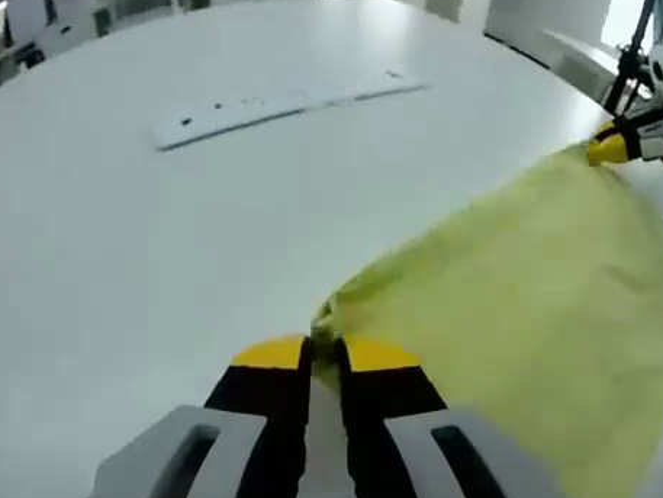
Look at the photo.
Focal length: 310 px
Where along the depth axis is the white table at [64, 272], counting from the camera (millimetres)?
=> 133
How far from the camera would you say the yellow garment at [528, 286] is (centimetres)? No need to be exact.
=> 15
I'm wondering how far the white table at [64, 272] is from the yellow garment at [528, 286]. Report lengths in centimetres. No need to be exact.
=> 27
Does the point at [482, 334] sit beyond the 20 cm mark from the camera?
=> no
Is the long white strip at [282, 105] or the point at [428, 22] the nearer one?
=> long white strip at [282, 105]
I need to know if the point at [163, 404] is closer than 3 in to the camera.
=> no
